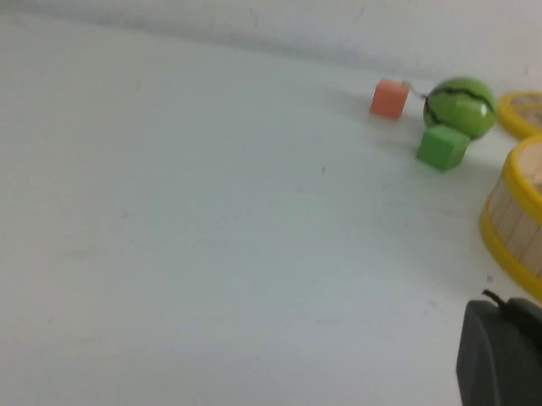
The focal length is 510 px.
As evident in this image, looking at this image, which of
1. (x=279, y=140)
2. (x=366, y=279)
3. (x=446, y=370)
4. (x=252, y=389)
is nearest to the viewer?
(x=252, y=389)

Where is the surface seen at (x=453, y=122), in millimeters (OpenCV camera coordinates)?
(187, -83, 515)

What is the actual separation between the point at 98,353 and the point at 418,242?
0.791ft

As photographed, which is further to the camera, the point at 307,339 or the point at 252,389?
the point at 307,339

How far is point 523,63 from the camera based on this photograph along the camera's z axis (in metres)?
0.727

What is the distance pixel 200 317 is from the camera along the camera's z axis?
293 millimetres

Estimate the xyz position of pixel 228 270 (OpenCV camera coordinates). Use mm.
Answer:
(-27, 44, 330)

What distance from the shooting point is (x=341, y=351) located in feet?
0.935

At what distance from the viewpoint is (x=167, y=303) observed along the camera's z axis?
11.75 inches

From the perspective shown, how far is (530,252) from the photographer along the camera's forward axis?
1.140 ft

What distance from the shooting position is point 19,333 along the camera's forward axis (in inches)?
10.50

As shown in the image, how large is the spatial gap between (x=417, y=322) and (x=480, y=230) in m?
0.140

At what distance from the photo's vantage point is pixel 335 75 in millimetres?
695

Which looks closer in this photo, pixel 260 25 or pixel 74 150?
pixel 74 150

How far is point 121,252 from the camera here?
330 mm

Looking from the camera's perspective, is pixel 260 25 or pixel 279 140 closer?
pixel 279 140

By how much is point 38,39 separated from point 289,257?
1.529 feet

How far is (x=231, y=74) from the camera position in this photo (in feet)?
2.089

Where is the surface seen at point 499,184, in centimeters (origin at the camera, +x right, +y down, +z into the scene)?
(18.1, -1.5, 39.7)

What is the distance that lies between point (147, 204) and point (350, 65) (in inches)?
18.48

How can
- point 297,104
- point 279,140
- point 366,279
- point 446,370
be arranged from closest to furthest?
point 446,370 → point 366,279 → point 279,140 → point 297,104

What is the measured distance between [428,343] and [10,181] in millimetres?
308

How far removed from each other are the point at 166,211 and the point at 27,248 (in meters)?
0.093
